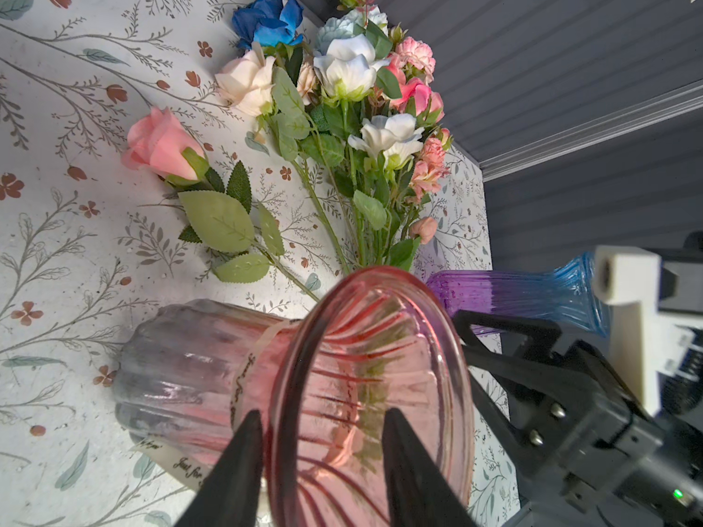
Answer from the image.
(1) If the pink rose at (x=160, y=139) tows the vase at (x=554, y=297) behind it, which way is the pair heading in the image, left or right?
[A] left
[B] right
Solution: A
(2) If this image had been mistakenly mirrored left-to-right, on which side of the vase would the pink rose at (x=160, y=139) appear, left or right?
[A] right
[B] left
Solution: A
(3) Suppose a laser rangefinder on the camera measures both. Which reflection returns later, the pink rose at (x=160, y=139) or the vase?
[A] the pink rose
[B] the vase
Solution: B
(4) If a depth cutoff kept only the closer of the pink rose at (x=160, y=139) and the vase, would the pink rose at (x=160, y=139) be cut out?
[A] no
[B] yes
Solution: A
